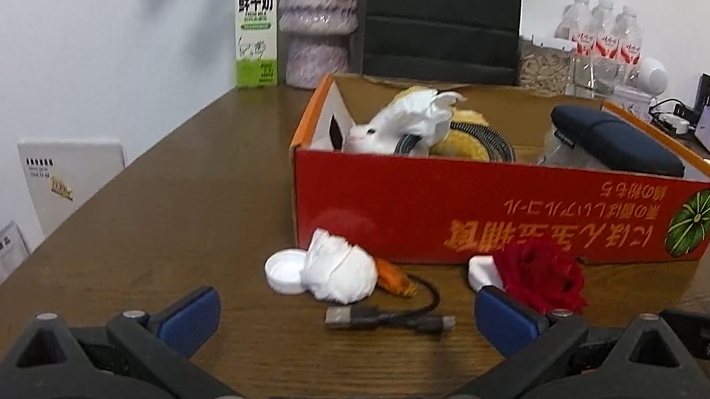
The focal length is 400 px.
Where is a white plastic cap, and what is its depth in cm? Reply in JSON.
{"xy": [284, 272], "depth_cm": 21.4}
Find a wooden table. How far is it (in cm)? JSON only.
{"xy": [178, 217], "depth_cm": 28.2}
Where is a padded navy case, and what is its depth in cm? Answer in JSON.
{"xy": [614, 147], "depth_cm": 25.1}
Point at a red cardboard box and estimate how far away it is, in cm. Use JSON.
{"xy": [506, 206], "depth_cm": 21.4}
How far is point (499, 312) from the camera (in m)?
0.118
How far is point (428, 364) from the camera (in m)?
0.172
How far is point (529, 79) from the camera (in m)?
0.619
